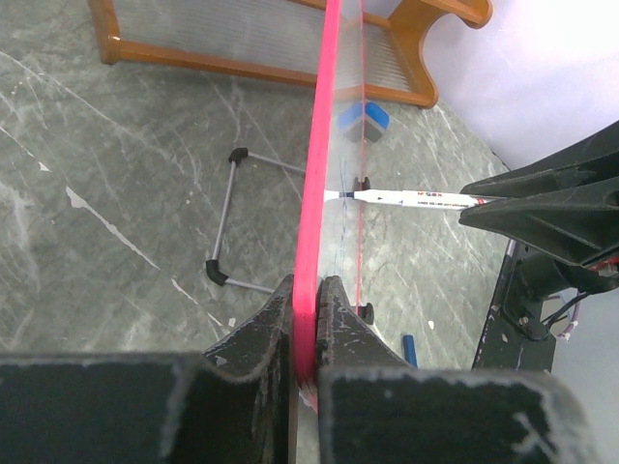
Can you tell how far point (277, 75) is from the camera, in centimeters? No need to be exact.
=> 51
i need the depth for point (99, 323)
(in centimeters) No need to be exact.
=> 31
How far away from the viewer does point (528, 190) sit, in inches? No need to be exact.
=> 9
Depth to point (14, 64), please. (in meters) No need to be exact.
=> 0.37
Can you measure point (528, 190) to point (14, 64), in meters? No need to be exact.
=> 0.42
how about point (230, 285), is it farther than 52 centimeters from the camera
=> no
